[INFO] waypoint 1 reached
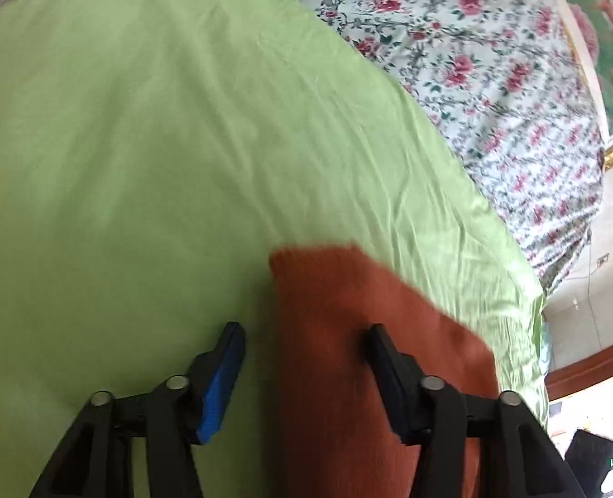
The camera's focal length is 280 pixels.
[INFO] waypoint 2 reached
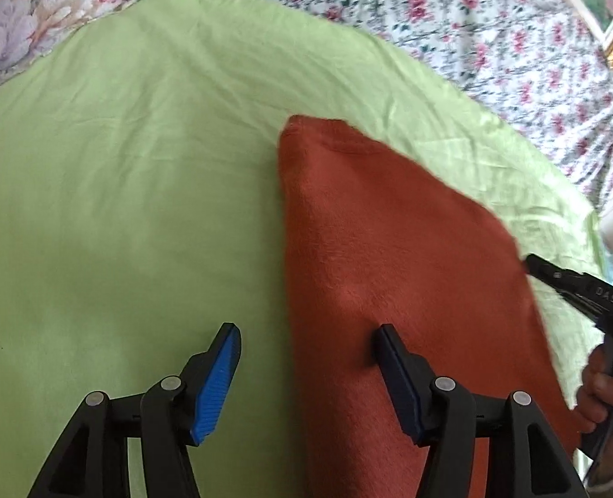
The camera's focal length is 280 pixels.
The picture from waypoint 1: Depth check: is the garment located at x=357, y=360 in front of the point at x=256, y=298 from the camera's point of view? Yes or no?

Yes.

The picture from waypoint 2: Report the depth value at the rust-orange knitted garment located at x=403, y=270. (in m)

0.14 m.

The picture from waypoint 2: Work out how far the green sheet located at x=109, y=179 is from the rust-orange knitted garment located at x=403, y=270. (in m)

0.18 m.

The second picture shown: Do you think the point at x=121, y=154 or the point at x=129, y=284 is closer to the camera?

The point at x=129, y=284.

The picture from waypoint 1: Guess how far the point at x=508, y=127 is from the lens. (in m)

0.34 m.

